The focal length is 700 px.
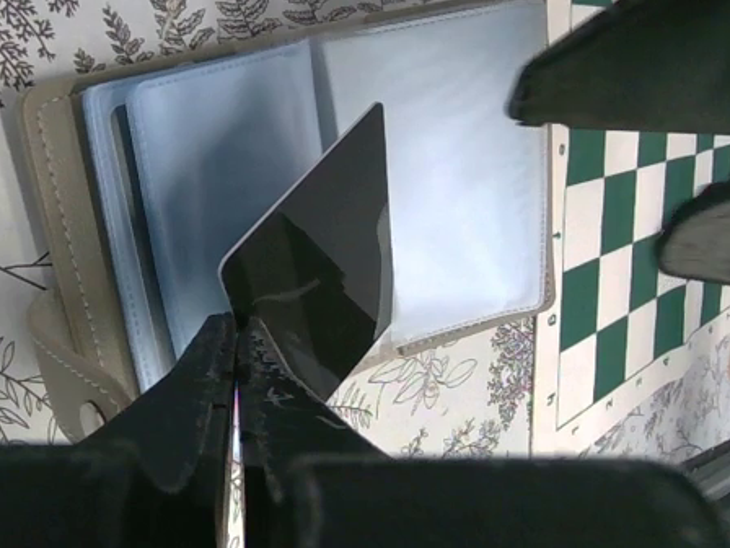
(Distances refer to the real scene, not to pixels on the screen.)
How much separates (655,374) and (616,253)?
103 mm

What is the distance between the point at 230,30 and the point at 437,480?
0.155 metres

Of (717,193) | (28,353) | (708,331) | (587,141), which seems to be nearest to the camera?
(717,193)

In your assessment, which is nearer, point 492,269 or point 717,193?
point 717,193

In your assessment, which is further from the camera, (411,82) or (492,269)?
(492,269)

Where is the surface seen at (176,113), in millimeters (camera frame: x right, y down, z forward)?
(-41, -35, 146)

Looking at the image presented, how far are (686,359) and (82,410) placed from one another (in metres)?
0.407

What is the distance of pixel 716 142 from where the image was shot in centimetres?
45.0

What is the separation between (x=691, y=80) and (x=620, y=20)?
2.5cm

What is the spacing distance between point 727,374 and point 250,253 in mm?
497

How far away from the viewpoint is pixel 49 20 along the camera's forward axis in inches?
5.20

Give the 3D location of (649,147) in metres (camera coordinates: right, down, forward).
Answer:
(0.138, -0.063, 0.373)

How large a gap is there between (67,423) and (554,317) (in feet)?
0.746

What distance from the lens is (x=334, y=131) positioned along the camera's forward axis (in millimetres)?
181

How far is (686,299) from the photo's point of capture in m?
0.449

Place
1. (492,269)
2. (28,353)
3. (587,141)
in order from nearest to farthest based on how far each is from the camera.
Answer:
(28,353), (492,269), (587,141)

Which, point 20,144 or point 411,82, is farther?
point 411,82

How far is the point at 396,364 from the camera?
241 millimetres

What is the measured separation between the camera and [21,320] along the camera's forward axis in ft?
0.453

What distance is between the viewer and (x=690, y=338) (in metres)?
0.464

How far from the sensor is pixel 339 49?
180 mm

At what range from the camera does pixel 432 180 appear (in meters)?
0.208

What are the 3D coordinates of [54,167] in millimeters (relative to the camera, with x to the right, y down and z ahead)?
(-65, -22, 138)
